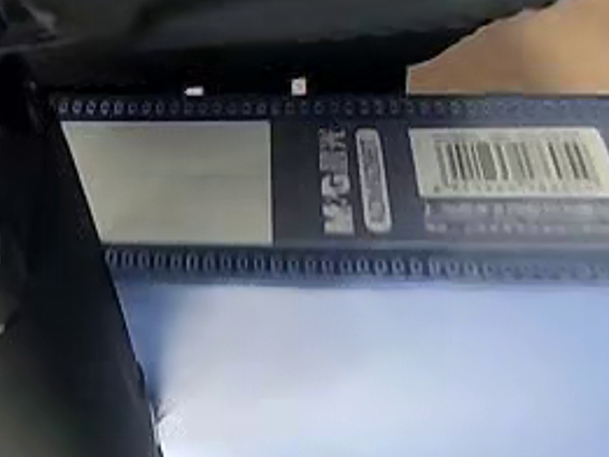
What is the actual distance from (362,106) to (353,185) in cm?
1.3

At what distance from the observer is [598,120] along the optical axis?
12.8 centimetres

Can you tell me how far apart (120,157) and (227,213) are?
0.020m

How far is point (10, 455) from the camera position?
2.59 inches

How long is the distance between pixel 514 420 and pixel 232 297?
0.155 ft

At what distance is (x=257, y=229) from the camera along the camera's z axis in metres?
0.100

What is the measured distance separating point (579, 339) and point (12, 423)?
0.081 metres

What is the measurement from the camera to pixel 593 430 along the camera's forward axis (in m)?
0.116

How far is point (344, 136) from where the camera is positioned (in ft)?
0.362

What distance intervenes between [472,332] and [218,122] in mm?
48

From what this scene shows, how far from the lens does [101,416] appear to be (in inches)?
2.83

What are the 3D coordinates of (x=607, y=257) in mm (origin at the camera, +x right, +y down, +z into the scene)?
(41, 4, 112)

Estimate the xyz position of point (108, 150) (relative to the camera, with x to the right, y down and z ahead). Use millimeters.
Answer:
(-30, -12, 106)

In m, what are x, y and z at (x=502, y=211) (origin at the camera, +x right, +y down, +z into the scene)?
(0.027, -0.002, 0.111)

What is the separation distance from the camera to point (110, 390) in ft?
0.240

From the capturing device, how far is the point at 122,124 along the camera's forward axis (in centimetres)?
10.9

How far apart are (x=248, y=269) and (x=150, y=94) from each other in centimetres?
3.5

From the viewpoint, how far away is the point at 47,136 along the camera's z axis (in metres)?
0.066
